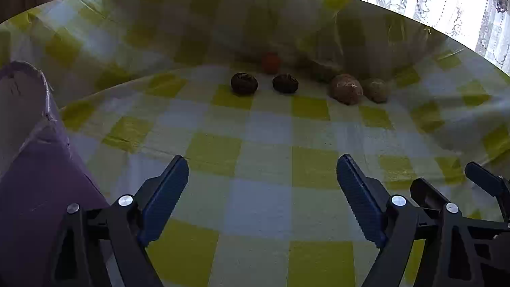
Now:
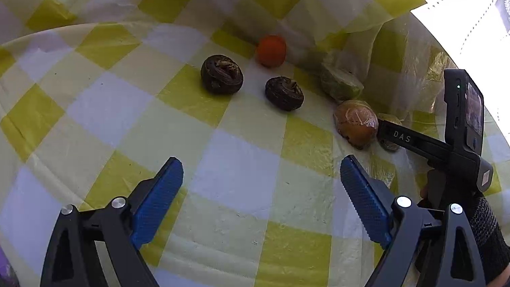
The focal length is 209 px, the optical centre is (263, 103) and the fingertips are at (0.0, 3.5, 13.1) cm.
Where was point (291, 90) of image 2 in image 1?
[288, 80]
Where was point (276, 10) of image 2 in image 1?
[265, 36]
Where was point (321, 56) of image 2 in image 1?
[306, 55]
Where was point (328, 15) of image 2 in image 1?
[297, 27]
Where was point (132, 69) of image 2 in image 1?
[188, 94]
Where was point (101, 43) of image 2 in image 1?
[161, 85]
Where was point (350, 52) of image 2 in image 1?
[325, 45]
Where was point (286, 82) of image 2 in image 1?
[284, 76]
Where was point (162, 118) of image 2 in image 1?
[217, 112]
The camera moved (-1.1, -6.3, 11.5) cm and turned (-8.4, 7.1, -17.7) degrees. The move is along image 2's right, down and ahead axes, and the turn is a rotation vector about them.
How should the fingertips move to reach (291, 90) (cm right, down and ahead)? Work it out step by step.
Same point in image 1: (288, 80)
Lens distortion: small
Corrected for the turn = (288, 80) rotated by (8.4, -7.1, 17.7) degrees = (273, 54)
Parallax in y = 54 - 90 = -36 px
Pixels from centre = 54 - 103 = -49 px
Depth = (focal length * move down - pixels from centre * move ahead) / parallax = (209 * (-6.3) - (-49) * 11.5) / (-36) = (-1316.7 - (-563.5)) / (-36) = -753.2 / (-36) = 20.9 cm
Right of the camera = (x - centre x) * depth / focal length = (291 - 263) * 20.9 / 209 = 2.8 cm
Down from the camera = (y - centre y) * depth / focal length = (90 - 103) * 20.9 / 209 = -1.3 cm
From the fingertips = (right, down, depth) - fingertips = (2.8, -1.3, 20.9) - (0.0, 3.5, 13.1) = (2.8, -4.8, 7.8) cm
Between the fingers? no
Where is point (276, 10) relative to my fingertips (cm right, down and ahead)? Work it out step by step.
Same point in image 1: (265, 36)
Lens distortion: small
Corrected for the turn = (265, 36) rotated by (8.4, -7.1, 17.7) degrees = (265, 1)
Parallax in x = 265 - 276 = -11 px
Pixels from centre = 265 - 263 = 2 px
Depth = (focal length * move right - pixels from centre * move ahead) / parallax = (209 * (-1.1) - 2 * 11.5) / (-11) = (-229.9 - 23) / (-11) = -252.9 / (-11) = 23.0 cm
Right of the camera ≈ 1.6 cm
Down from the camera ≈ -10.9 cm
From the fingertips = (right, down, depth) - fingertips = (1.6, -10.9, 23.0) - (0.0, 3.5, 13.1) = (1.6, -14.4, 9.9) cm
Between the fingers? no
